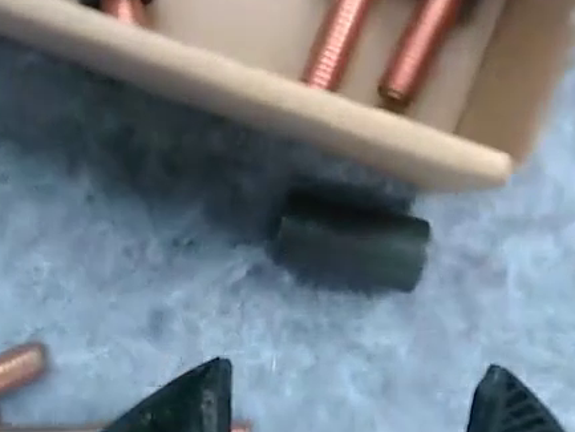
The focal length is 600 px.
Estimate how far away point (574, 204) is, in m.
0.15
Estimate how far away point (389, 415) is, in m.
0.15
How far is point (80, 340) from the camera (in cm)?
15.4
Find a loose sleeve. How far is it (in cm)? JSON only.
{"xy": [353, 243], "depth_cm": 13.5}
